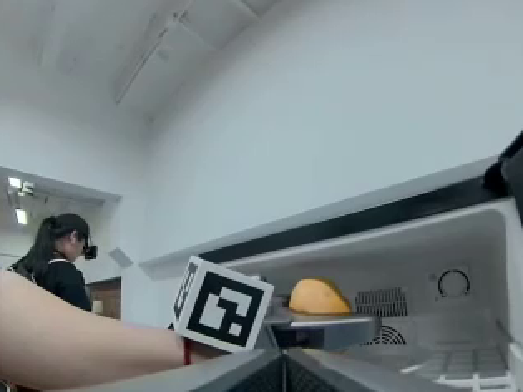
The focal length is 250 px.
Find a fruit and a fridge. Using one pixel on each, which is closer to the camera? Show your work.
Fruit: at (319, 298), depth ~ 26.1 cm
Fridge: at (457, 294), depth ~ 32.3 cm
Compare the depths: 26.1 < 32.3
Closer to the camera: fruit
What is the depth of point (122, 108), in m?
2.32
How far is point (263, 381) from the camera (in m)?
0.09
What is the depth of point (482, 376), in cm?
19.2
